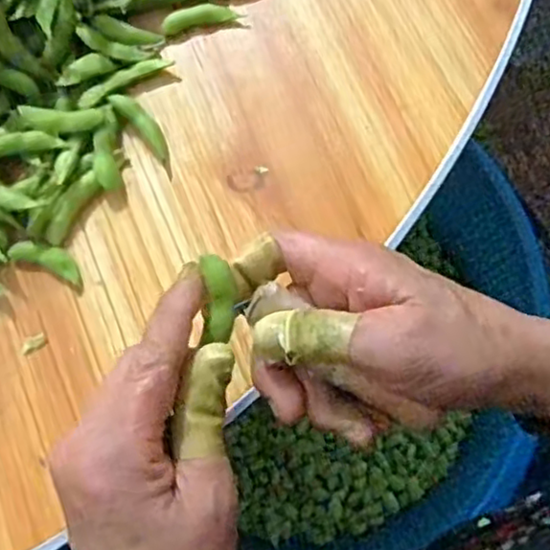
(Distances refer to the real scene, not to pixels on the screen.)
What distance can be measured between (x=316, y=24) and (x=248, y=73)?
0.051 meters

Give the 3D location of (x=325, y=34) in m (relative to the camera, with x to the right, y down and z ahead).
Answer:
(0.030, -0.144, 0.378)

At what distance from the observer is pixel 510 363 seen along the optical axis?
0.259m

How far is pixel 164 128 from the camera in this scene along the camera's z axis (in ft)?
1.234

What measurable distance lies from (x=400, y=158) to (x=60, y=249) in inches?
7.51

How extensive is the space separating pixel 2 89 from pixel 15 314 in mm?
126

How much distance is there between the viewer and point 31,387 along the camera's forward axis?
355 millimetres

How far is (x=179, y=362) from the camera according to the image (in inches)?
10.53

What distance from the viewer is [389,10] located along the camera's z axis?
1.235ft

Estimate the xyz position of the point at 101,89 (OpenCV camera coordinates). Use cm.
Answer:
(-9.8, -10.7, 37.2)

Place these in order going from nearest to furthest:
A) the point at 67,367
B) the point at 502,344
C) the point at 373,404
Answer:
the point at 502,344, the point at 373,404, the point at 67,367

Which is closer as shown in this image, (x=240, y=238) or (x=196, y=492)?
(x=196, y=492)

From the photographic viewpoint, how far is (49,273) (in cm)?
36.3

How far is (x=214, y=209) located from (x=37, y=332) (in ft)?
0.365

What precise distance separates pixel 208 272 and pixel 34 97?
0.587 ft

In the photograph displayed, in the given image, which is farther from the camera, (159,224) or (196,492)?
(159,224)

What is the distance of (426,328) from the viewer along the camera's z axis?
0.257 metres

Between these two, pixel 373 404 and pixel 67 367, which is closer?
pixel 373 404

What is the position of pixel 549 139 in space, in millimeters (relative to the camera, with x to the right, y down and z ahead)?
(490, -244, 1127)

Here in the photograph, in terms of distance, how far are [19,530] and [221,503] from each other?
135 mm

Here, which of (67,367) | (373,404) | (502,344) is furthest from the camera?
(67,367)

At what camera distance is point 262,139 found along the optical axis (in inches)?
14.49

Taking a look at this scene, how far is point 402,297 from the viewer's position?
10.27 inches
